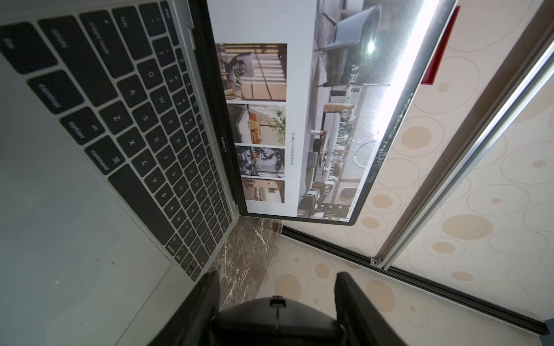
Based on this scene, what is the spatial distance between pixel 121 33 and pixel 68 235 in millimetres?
123

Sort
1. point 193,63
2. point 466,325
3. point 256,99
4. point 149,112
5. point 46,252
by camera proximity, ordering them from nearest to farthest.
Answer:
1. point 46,252
2. point 149,112
3. point 193,63
4. point 256,99
5. point 466,325

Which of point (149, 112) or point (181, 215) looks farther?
point (181, 215)

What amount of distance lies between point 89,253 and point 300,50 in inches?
8.63

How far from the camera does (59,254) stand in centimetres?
11.8

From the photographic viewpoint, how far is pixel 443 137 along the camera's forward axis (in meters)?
0.443

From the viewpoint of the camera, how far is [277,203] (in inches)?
12.51

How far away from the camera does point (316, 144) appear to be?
233 millimetres

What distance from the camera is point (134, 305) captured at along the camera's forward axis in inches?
7.14

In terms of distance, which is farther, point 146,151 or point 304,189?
point 304,189

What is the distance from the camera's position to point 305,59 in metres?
0.176

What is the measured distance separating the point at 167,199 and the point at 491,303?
1095mm

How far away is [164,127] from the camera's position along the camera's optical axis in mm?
166

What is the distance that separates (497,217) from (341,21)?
0.666 metres

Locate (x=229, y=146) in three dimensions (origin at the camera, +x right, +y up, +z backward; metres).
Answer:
(-0.059, 0.032, -0.251)

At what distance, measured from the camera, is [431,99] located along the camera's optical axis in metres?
0.410

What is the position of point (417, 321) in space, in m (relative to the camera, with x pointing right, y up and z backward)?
(0.504, -0.494, -0.684)
